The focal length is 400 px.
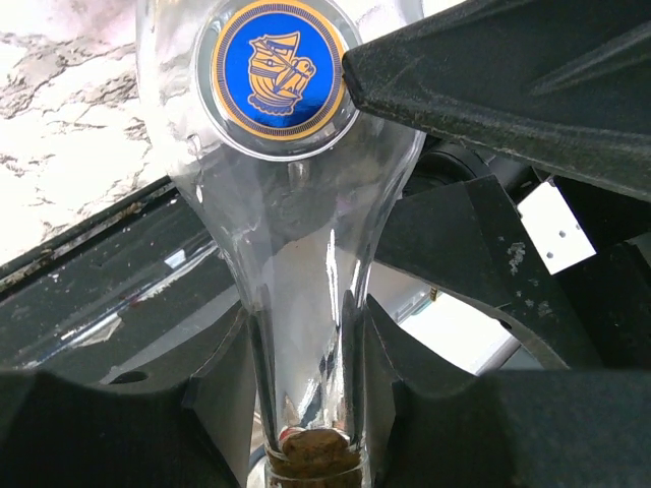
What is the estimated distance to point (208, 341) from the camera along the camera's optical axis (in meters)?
0.095

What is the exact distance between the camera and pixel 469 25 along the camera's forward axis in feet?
0.256

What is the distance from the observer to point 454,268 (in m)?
0.163

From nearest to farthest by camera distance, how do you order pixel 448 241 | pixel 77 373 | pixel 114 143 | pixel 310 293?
pixel 310 293 < pixel 448 241 < pixel 114 143 < pixel 77 373

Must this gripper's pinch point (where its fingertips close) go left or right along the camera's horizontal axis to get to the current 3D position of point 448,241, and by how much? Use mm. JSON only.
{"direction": "right", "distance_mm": 57}

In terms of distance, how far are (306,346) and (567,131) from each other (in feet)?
0.272

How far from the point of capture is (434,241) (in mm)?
167

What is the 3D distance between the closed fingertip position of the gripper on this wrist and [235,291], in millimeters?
255

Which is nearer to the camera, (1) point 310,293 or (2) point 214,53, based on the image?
(2) point 214,53

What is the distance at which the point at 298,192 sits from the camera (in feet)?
0.321

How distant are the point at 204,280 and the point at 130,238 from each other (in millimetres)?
85

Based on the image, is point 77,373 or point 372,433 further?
point 77,373

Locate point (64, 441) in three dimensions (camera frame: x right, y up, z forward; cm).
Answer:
(-2.6, -1.9, 3.9)

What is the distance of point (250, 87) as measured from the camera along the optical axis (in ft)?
0.287

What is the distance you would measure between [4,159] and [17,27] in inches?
2.49

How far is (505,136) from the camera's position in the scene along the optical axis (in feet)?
0.239

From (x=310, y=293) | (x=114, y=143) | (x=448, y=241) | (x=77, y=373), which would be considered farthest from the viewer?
(x=77, y=373)

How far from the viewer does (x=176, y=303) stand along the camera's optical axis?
13.52 inches

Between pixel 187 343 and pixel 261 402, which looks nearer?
pixel 187 343

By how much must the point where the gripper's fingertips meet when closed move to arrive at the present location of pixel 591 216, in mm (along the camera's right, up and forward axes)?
(107, 31, 2)

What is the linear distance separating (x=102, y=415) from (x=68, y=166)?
0.220 m

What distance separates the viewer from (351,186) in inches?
3.92

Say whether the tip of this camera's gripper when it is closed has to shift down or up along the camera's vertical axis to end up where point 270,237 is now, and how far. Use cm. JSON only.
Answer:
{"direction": "up", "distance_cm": 2.2}

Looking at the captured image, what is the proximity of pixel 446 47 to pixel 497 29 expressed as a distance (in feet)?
0.035

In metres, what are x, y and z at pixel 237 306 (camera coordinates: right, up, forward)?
(-0.028, -0.018, 0.123)

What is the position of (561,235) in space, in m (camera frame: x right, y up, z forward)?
(0.168, 0.010, 0.286)

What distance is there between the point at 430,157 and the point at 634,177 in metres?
0.218
